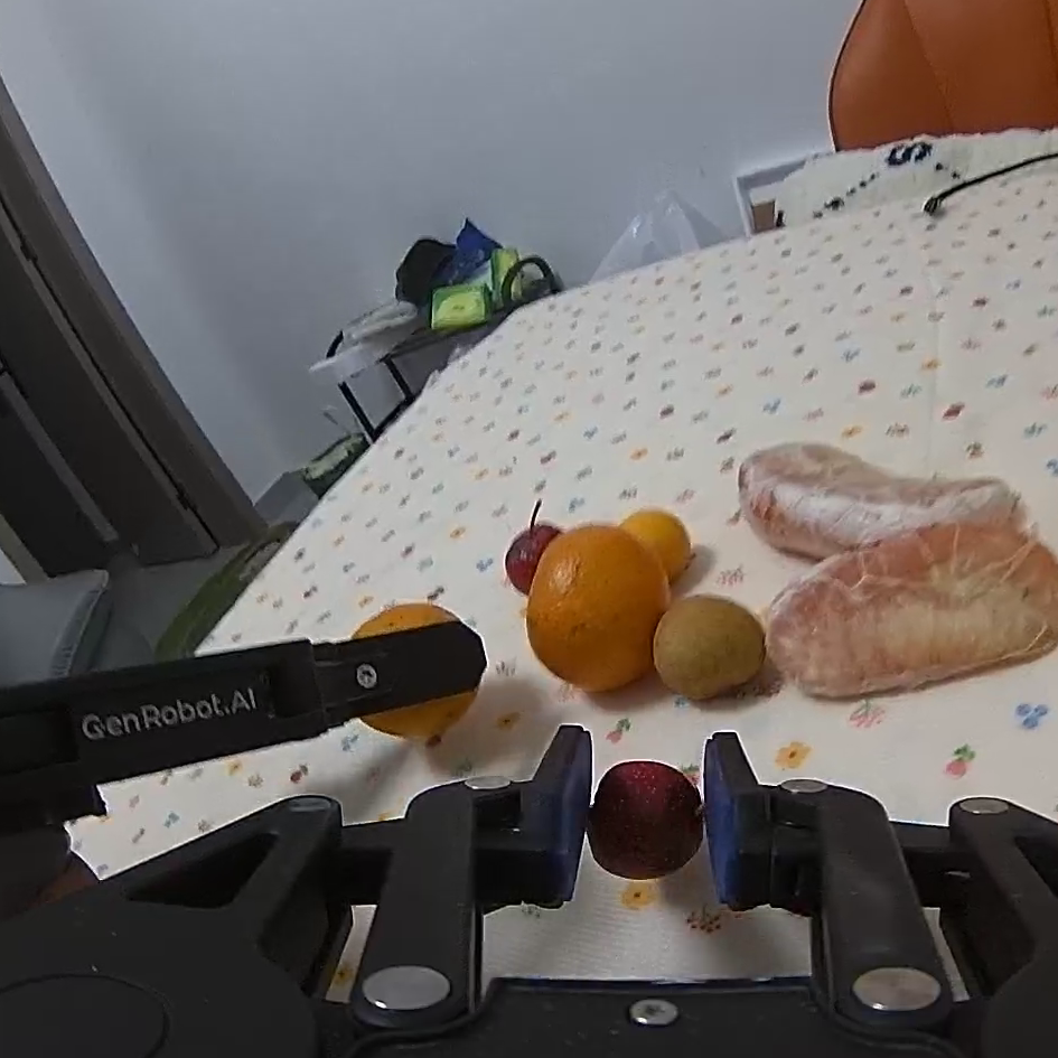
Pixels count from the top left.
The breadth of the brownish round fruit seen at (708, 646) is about 2.7cm.
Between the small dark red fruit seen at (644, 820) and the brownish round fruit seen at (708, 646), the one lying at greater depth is the brownish round fruit.
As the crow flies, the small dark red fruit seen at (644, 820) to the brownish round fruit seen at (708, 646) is 7.9cm.
